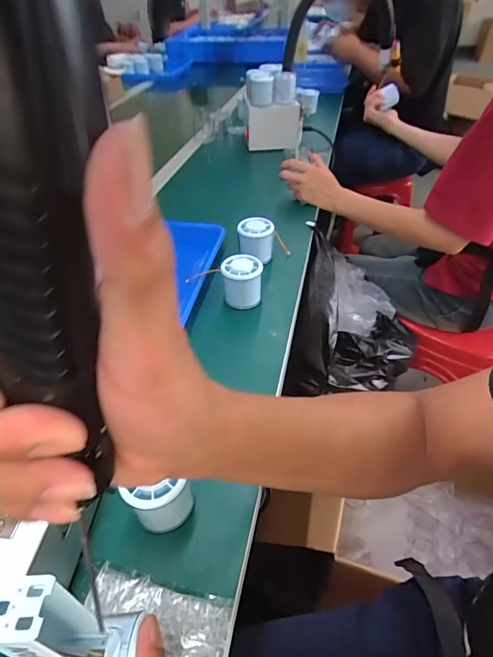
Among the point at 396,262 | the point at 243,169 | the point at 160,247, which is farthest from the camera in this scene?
the point at 243,169

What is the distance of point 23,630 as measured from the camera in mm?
179

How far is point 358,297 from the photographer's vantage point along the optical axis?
2.862 ft

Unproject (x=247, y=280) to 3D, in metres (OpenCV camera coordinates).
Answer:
(0.002, -0.064, 0.528)

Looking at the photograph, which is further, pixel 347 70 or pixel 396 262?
pixel 347 70

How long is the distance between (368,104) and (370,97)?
28 mm

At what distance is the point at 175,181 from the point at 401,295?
2.331 feet

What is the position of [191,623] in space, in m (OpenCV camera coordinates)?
(-0.042, 0.224, 0.304)

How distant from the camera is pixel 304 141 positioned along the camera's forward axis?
1087 mm

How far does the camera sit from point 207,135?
3.708 ft

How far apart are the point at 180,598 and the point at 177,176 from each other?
1074mm

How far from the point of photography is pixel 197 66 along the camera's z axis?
1.712 metres

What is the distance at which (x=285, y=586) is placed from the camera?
904 mm

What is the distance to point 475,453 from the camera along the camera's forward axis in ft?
0.941

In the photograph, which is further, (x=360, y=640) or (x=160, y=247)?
(x=360, y=640)

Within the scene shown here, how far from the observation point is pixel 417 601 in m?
0.429

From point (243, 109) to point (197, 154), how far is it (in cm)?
21.8

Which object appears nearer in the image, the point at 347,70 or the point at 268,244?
the point at 268,244

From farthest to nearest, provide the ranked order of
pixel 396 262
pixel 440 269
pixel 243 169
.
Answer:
pixel 243 169 → pixel 396 262 → pixel 440 269

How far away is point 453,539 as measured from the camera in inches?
38.30

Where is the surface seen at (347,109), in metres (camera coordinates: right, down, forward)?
(0.471, -1.015, 1.860)

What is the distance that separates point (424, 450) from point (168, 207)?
1.068 m

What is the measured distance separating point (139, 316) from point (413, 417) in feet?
0.849
